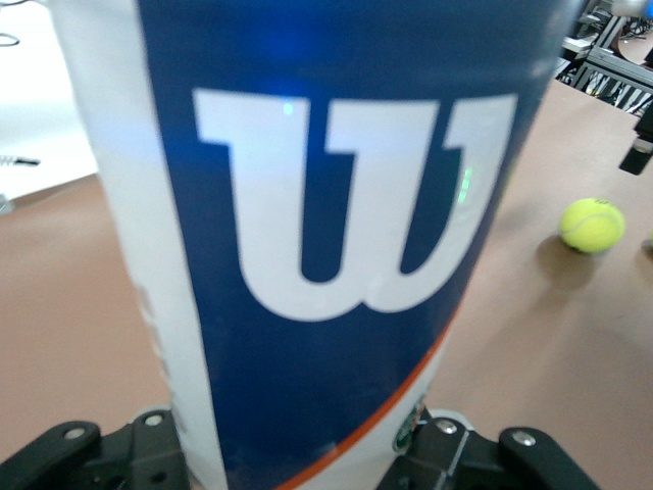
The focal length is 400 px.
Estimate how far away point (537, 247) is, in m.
0.478
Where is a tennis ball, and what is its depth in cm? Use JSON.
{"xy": [593, 225], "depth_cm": 45.6}
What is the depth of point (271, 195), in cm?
5.0
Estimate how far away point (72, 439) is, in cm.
10.2
